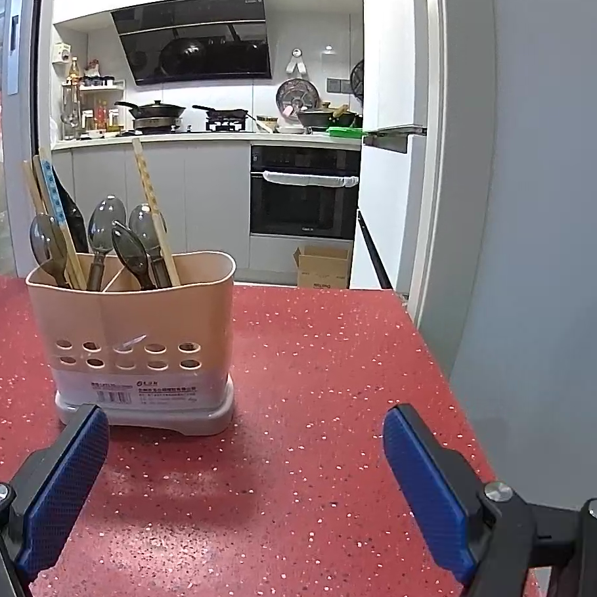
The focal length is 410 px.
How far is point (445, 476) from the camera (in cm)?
7.6
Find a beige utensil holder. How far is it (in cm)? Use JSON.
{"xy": [132, 351], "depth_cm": 28.7}
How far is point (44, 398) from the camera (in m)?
0.35
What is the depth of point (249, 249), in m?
2.11
